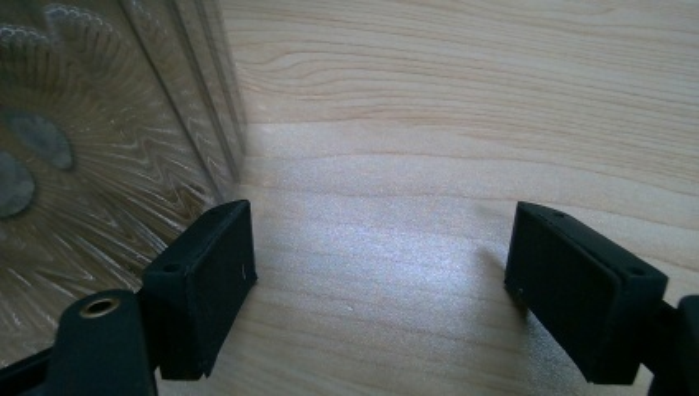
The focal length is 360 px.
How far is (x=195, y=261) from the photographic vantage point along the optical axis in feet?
0.205

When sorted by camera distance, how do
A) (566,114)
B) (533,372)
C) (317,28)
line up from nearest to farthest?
(533,372) < (566,114) < (317,28)

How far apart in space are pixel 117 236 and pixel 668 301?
0.146m

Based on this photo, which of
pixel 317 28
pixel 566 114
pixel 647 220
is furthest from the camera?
pixel 317 28

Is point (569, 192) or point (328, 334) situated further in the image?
point (569, 192)

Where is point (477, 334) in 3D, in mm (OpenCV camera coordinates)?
(35, 37, 97)

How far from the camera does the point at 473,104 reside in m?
0.138

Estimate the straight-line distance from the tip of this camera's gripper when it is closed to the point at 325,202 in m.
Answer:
0.018

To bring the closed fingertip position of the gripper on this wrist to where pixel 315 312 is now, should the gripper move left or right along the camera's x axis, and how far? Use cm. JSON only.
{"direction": "left", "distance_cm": 1.8}

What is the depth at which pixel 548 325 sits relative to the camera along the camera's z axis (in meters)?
0.075

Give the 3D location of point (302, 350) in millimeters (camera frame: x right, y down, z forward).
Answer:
(-12, 40, 94)

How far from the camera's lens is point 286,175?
12.1 centimetres

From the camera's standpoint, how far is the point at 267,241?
10.9cm

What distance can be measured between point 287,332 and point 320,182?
4.8 centimetres

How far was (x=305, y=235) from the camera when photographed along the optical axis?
0.364ft

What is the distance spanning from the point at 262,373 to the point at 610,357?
0.249 ft

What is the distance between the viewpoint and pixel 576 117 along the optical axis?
0.135 meters

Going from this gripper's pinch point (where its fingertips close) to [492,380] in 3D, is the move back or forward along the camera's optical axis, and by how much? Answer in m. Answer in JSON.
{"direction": "back", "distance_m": 0.021}

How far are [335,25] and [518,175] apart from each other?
102 mm

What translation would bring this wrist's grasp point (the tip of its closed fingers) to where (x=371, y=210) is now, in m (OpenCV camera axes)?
(-0.001, -0.003, 0.003)

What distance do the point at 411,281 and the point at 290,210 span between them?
0.043 meters

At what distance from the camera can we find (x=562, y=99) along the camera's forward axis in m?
0.140

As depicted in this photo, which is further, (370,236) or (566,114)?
(566,114)

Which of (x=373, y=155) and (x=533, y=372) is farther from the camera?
(x=373, y=155)

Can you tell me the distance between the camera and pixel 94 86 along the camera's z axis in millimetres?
58

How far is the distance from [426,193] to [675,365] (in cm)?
7.3

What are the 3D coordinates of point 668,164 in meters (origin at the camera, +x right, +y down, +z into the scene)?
(0.113, -0.012, 0.125)
